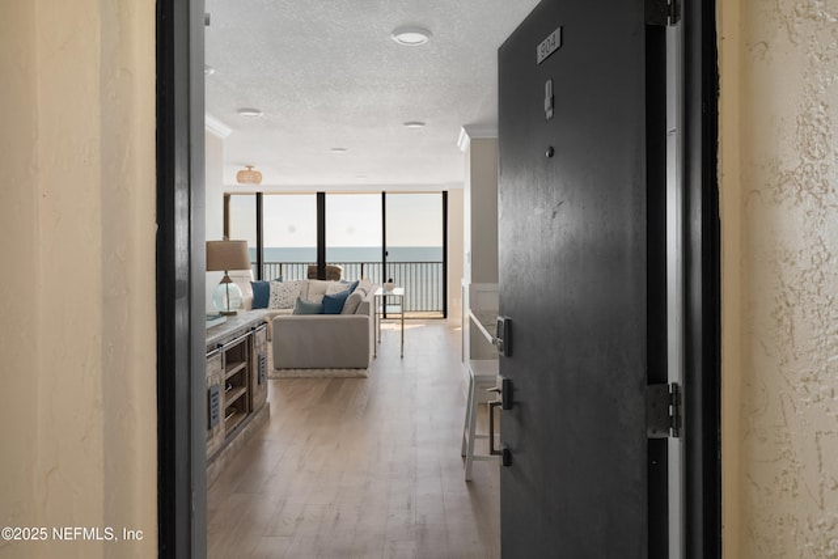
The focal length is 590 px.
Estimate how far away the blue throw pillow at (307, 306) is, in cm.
655.1
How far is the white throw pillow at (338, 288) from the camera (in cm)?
899.2
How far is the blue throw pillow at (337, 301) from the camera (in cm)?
655.5
